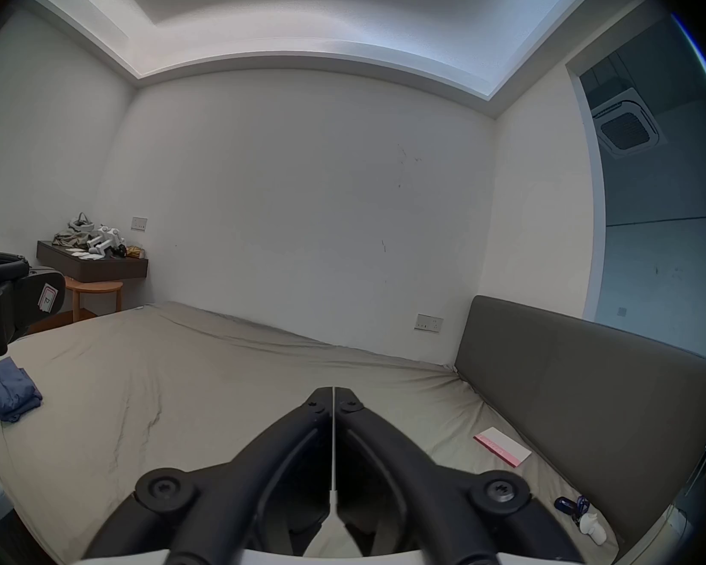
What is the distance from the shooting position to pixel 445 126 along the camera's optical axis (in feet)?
4.582

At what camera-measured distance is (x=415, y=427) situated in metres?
0.743

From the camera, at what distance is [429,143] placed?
1.401m

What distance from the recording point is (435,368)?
1.402 meters

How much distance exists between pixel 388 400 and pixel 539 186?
130.4cm

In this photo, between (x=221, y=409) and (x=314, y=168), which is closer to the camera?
(x=221, y=409)

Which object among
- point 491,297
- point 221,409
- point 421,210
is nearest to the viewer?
point 221,409

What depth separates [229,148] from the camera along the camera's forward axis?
4.385 ft

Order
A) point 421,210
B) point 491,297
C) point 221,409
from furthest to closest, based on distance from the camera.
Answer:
point 421,210 > point 491,297 > point 221,409

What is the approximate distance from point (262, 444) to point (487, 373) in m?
1.328

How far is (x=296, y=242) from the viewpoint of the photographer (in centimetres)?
140.6

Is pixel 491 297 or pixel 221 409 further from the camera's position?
pixel 491 297

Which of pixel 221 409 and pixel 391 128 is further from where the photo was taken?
pixel 391 128

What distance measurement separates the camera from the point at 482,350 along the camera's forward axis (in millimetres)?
1190

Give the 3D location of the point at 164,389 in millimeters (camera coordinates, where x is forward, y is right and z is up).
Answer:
(551, -581, -334)

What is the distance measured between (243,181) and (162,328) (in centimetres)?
100.4

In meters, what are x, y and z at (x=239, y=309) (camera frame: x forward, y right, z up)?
(1.416, -0.715, -0.170)

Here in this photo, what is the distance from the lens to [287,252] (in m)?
1.407

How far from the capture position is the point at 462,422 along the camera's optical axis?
0.810 m

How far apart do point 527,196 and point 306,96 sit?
5.017ft

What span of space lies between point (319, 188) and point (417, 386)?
1231mm

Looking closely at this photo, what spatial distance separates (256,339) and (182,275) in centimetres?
75.9

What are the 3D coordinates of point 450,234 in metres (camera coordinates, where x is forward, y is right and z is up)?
(1.448, 0.620, 0.306)
